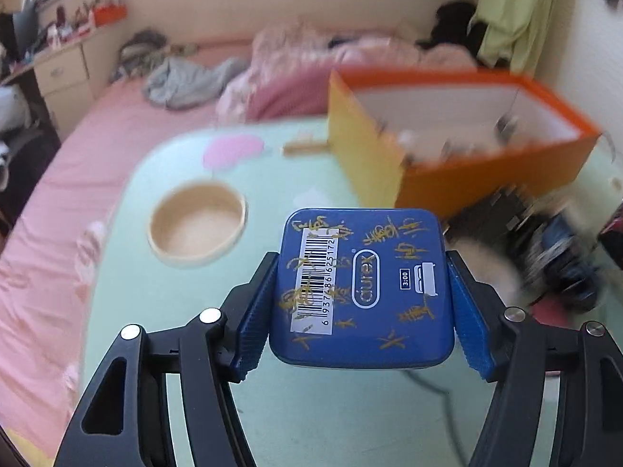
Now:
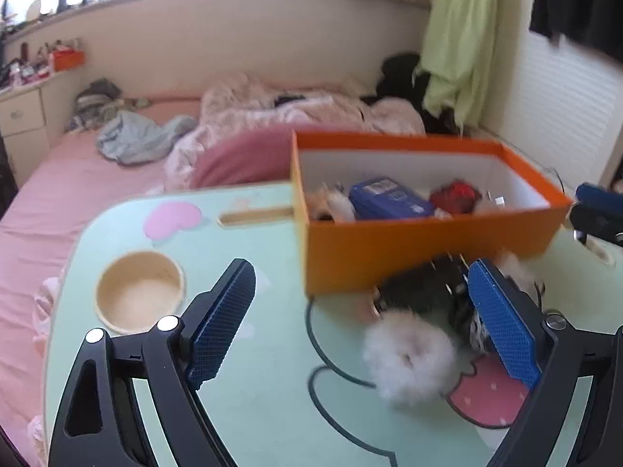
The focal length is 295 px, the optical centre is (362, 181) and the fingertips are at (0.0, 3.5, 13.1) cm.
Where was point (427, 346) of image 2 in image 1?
[494, 278]
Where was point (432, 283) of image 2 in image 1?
[494, 217]
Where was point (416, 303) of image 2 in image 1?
[483, 236]
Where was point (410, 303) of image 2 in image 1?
[478, 237]
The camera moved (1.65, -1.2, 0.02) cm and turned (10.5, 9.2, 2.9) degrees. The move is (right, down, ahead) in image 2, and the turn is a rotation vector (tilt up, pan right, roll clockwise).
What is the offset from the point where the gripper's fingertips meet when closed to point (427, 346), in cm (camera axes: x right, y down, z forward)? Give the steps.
In image 1: (494, 278)
Lens distortion: too large to triangulate
Depth ≈ 13.6 cm
Right of the camera ≈ 3.5 cm
Down from the camera ≈ 8.7 cm
From the fingertips = (right, down, depth) − fingertips = (3.5, 8.7, 13.6) − (0.0, 3.5, 13.1) = (3.5, 5.2, 0.5) cm
Would closing now pinch that exact spot? no
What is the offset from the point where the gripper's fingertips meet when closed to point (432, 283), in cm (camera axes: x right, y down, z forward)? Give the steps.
In image 1: (494, 217)
Lens distortion: too large to triangulate
Depth ≈ 17.5 cm
Right of the camera ≈ 4.4 cm
Down from the camera ≈ 6.4 cm
From the fingertips = (right, down, depth) − fingertips = (4.4, 6.4, 17.5) − (0.0, 3.5, 13.1) = (4.4, 2.9, 4.4) cm
Would closing now pinch that exact spot? no
